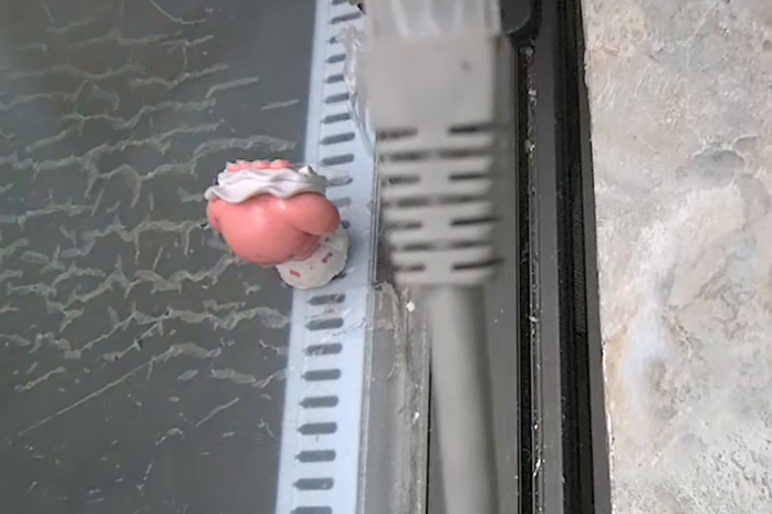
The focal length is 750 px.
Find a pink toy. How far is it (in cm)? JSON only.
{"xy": [269, 208], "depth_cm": 29.8}
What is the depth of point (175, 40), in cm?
42.1
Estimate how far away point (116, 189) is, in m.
0.402
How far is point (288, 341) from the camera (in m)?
0.343
